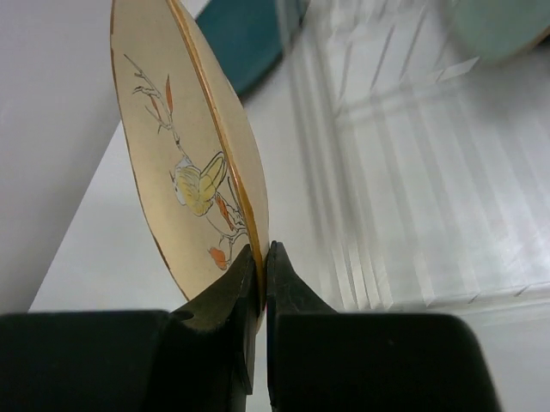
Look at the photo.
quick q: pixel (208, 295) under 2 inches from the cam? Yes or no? no
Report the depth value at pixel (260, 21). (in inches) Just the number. 18.4
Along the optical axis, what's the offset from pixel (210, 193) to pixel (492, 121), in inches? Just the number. 5.5
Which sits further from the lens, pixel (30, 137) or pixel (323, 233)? pixel (30, 137)
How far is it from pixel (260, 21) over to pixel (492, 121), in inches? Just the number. 12.8
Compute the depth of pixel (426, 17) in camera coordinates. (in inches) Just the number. 15.2
